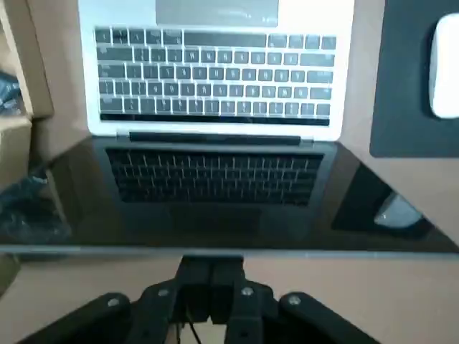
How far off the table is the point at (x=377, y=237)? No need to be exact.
194 mm

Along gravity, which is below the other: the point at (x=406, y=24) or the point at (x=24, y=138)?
The point at (x=406, y=24)

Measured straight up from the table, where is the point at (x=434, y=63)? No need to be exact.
15 mm

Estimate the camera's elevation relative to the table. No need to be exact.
343 mm

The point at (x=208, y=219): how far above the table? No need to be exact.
177 mm

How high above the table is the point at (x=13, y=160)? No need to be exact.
63 mm

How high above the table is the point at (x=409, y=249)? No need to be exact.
204 mm

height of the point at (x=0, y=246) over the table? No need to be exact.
207 mm

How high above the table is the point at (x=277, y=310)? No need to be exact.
257 mm

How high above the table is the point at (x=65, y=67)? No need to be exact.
0 mm

